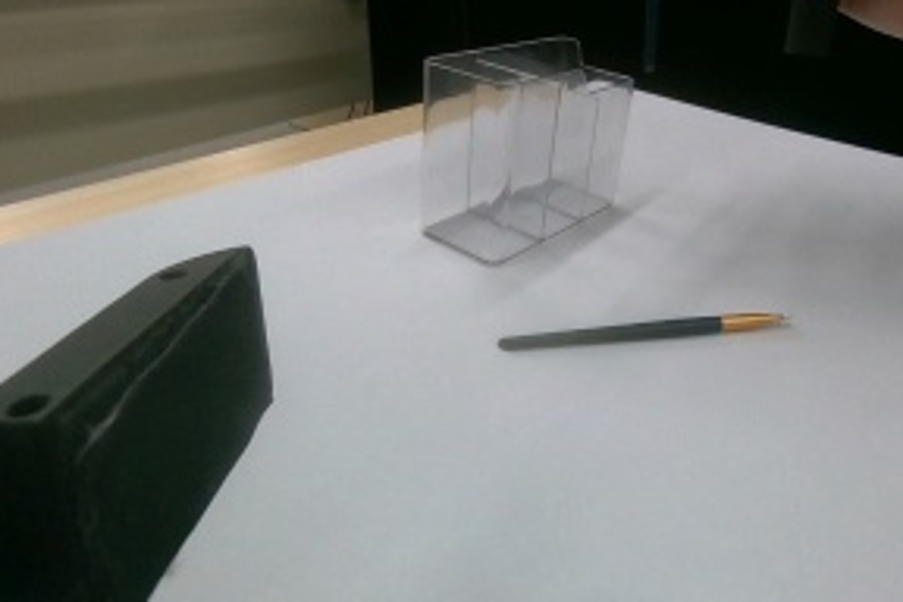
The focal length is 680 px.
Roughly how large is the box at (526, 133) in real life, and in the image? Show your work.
Real size ≈ 12.9 cm
Edges: (523, 253), (529, 43)
Apparent size = √((529 − 523)² + (253 − 43)²) = 210 px
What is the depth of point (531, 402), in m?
0.27
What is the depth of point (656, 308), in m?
0.35
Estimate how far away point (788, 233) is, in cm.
43.9
